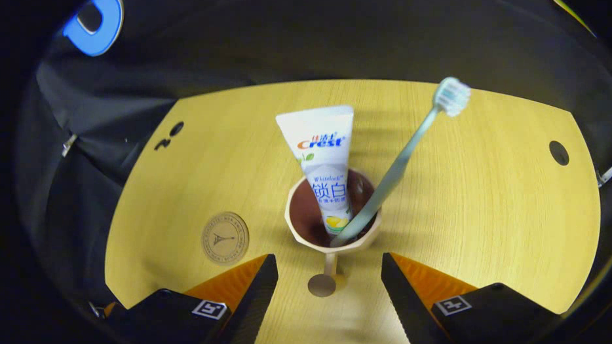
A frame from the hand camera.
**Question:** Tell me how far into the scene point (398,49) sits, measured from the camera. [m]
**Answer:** 0.24 metres

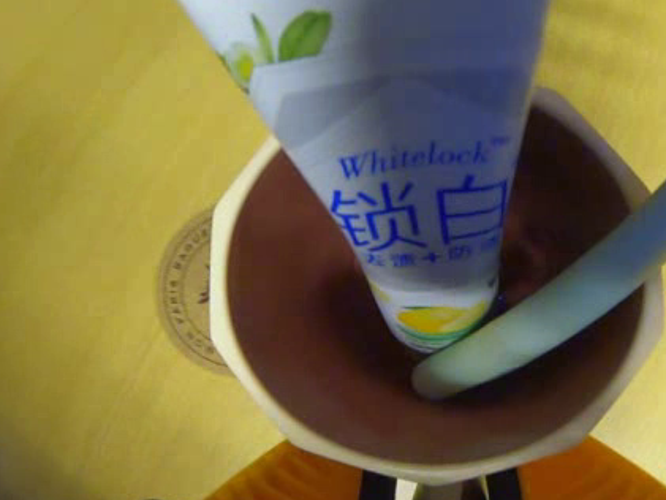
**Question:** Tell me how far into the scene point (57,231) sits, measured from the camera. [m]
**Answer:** 0.28 metres

